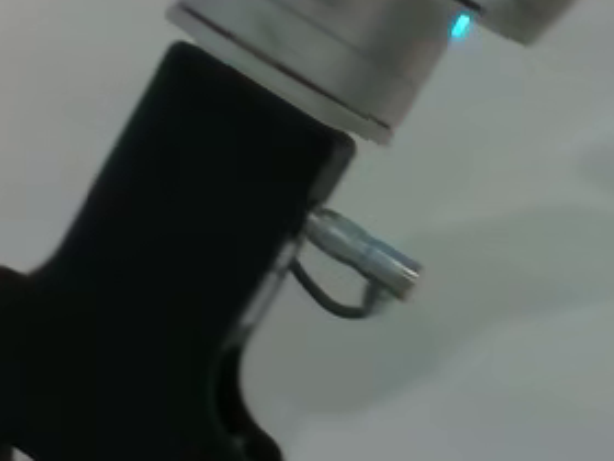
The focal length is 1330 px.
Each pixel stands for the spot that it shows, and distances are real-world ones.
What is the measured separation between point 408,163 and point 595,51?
178 mm

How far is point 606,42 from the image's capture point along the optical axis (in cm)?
70.9

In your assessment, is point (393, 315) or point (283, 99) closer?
point (283, 99)

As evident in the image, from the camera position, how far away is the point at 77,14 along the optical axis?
0.675 meters

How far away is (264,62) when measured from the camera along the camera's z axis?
26.8 centimetres

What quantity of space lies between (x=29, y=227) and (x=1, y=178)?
1.49 inches

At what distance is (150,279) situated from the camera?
28.2 cm

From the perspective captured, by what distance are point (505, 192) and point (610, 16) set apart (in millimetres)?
228

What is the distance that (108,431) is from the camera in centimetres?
29.0

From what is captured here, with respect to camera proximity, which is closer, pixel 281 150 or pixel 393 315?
pixel 281 150

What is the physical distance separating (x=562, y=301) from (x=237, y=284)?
238 mm

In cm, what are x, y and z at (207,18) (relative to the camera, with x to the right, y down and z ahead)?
(-2.0, -4.3, 27.2)

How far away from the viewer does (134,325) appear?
28.4 centimetres

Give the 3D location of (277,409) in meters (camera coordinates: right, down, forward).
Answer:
(-0.009, 0.057, 0.422)

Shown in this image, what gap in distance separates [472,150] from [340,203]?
82 mm

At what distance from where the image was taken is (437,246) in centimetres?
51.5

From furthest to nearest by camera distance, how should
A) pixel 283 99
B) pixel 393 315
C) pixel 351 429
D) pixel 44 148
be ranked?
pixel 44 148 → pixel 393 315 → pixel 351 429 → pixel 283 99

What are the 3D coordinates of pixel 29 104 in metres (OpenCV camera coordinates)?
(-0.120, -0.055, 0.587)

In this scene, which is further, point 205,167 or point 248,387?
point 248,387

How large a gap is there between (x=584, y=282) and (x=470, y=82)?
0.581 ft

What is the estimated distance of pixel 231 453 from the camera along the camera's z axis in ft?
0.953

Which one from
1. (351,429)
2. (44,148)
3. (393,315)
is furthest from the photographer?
(44,148)

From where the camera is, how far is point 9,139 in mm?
558
